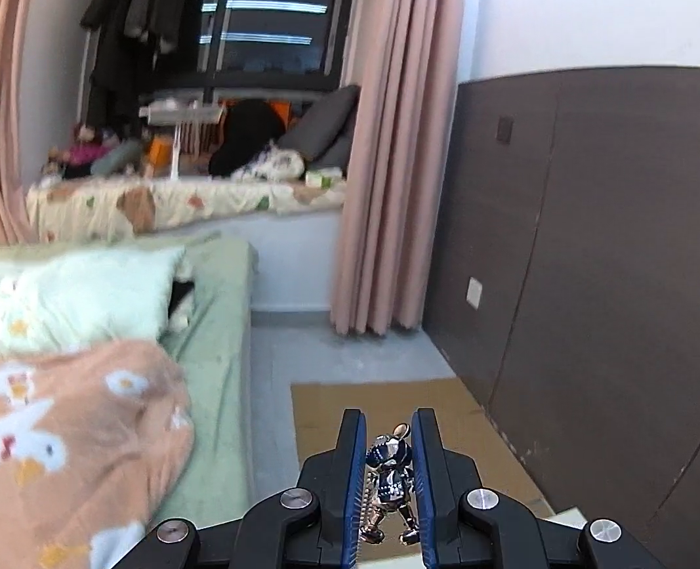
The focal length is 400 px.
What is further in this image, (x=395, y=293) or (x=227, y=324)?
(x=395, y=293)

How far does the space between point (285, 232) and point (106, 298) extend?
3.273 ft

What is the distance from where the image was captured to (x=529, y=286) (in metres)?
1.115

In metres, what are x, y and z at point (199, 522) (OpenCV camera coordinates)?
(-0.193, 0.285, 0.410)

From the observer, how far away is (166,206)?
1505mm

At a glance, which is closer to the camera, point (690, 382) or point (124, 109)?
point (690, 382)

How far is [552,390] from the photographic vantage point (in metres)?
0.980

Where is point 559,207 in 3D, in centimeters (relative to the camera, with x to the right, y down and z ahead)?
(56.6, -22.0, 98.8)

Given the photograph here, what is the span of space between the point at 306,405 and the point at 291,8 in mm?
2340

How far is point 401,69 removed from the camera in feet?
4.502

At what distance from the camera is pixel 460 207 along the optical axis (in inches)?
61.47

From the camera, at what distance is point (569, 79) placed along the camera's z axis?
0.907 m

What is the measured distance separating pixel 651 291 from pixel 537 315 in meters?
0.415

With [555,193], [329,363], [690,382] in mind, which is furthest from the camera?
[329,363]

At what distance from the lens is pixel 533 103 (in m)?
1.079

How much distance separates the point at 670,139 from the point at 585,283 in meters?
0.423

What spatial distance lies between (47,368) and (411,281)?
1419 mm

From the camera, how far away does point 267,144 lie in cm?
192.8

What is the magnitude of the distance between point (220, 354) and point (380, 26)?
126.1 cm

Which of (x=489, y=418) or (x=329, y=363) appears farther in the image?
(x=329, y=363)

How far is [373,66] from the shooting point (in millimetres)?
1355

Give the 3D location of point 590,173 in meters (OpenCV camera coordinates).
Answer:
(0.595, -0.293, 0.863)

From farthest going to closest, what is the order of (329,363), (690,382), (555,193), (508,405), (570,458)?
(329,363), (508,405), (555,193), (570,458), (690,382)
